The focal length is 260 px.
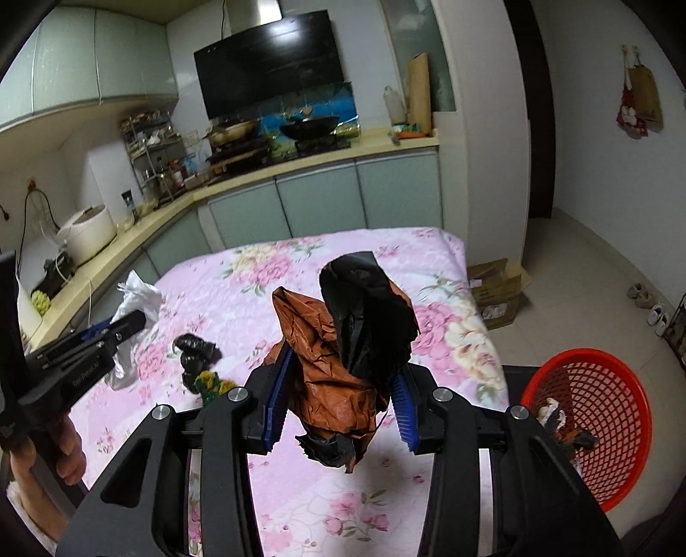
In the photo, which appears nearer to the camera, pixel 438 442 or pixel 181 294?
pixel 438 442

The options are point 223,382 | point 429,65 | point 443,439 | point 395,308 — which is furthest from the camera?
point 429,65

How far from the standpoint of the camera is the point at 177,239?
0.976 m

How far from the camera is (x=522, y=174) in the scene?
80.4cm

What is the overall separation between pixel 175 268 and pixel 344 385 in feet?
2.082

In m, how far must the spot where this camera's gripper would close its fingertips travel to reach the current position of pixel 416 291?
0.240

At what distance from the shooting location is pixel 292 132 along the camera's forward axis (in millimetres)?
1130

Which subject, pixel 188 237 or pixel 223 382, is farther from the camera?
pixel 188 237

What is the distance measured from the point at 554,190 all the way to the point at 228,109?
102.63 inches

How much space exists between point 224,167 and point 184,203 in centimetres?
51.8

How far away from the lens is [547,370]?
210mm

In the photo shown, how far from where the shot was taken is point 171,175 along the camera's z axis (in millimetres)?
1216

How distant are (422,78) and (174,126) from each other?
5.077ft

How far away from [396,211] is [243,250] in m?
0.839

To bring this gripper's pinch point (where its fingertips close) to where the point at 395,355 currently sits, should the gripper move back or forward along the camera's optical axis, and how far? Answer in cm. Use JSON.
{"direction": "back", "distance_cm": 4.0}

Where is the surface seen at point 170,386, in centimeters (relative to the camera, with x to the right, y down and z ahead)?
(-23.3, 14.4, 28.6)

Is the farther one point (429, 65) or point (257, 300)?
point (429, 65)

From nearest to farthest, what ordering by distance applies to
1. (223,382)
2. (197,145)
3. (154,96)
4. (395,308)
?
(395,308)
(223,382)
(154,96)
(197,145)

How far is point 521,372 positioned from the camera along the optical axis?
37.9 centimetres

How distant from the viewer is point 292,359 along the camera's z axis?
0.101 m

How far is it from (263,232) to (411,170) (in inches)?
29.57

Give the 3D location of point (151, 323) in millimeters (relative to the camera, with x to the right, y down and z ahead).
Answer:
(-161, 36, 182)

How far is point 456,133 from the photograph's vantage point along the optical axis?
796 millimetres

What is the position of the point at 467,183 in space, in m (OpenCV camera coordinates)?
(0.471, -0.364, 0.847)

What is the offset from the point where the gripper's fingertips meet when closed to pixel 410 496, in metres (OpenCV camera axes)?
(0.052, 0.127, 0.016)

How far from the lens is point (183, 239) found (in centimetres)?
102.1

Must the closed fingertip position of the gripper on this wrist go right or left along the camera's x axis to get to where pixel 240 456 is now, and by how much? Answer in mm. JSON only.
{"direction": "left", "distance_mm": 26}
